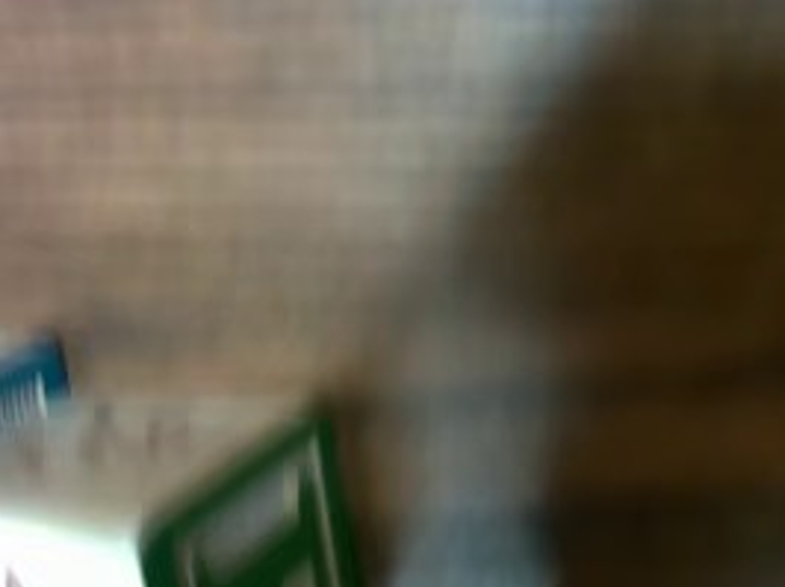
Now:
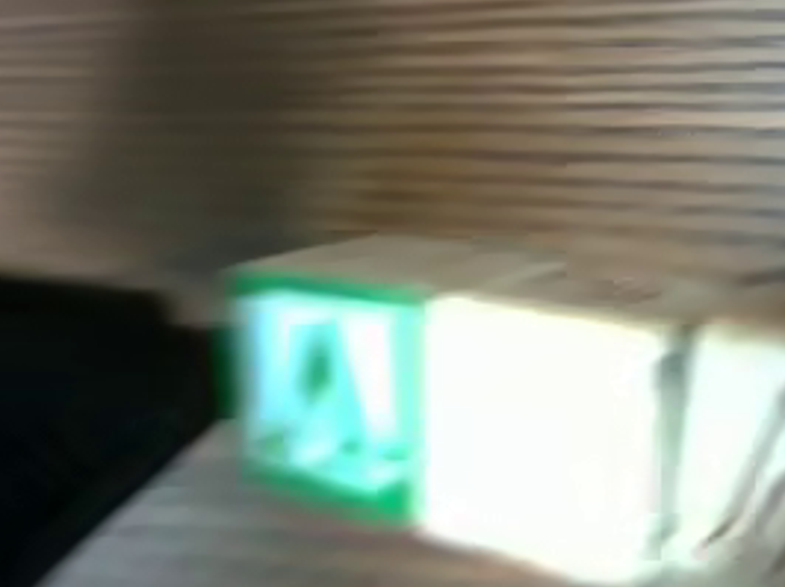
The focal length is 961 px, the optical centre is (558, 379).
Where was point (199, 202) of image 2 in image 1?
out of view
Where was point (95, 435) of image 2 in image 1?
out of view
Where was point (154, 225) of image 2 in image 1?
out of view
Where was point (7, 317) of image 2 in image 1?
moved
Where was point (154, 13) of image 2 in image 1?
out of view
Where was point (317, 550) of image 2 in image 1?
out of view
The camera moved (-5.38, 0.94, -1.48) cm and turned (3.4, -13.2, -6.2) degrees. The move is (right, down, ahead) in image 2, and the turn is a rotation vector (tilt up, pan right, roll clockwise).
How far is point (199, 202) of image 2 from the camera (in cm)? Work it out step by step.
Same point in image 1: out of view, so can't triangulate
Estimated depth ~ 16.9 cm
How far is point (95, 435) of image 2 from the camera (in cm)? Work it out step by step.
Same point in image 1: out of view, so can't triangulate
Estimated depth ~ 13.0 cm
